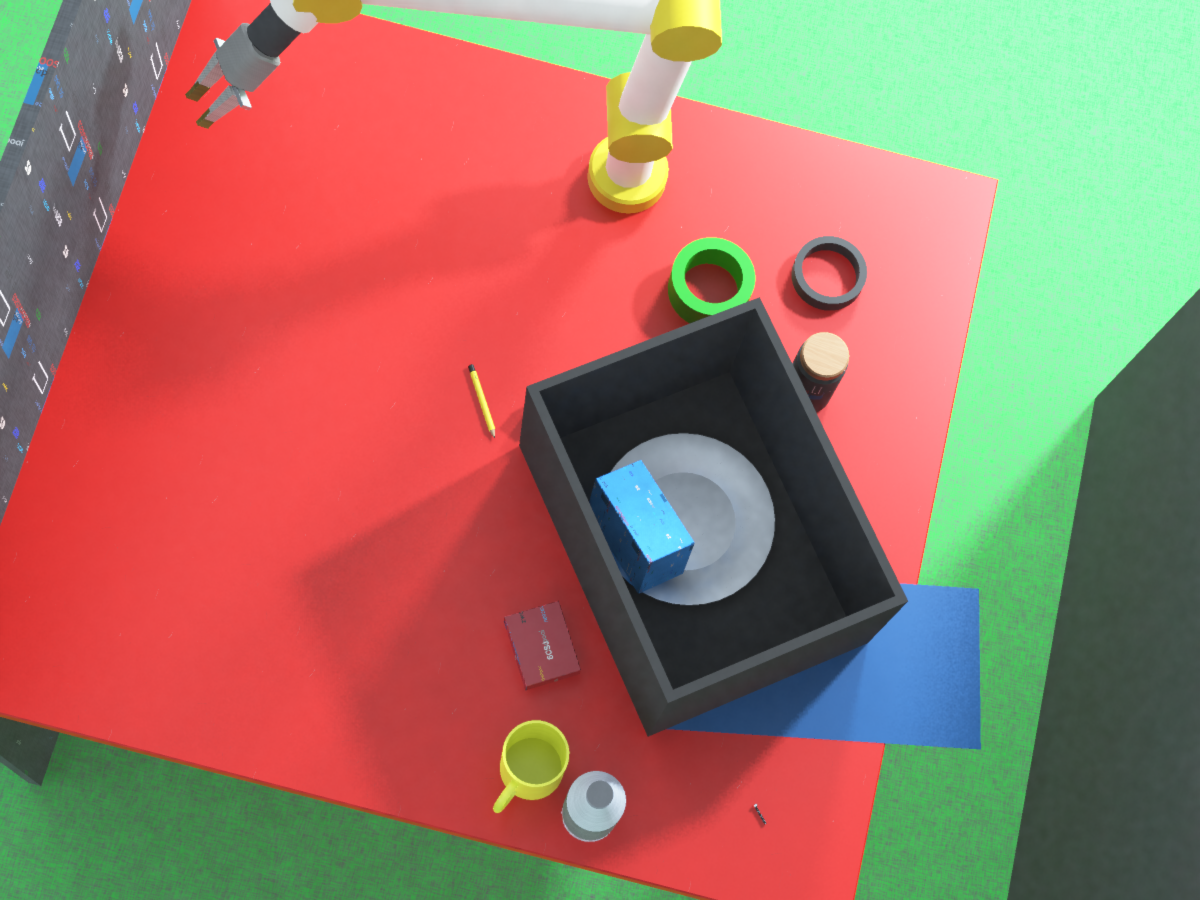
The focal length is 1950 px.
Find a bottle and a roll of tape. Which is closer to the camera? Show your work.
Bottle: at (593, 806), depth ≈ 216.8 cm
Roll of tape: at (715, 256), depth ≈ 253.3 cm
Compare the depths: 216.8 < 253.3
Answer: bottle
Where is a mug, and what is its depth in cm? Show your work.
Pixel: (532, 762)
Edges: (528, 799), (540, 721)
Span in the image = sqrt((540 - 528)^2 + (799 - 721)^2) = 79 px
Actual span ≈ 9.1 cm
Distance from the camera = focal length * actual span / span in the image = 1950 * 9.1 / 79 = 224.6 cm
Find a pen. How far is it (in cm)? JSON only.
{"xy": [482, 399], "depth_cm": 246.6}
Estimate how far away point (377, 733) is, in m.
2.333
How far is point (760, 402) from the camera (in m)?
2.427
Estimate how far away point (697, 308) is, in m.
2.484
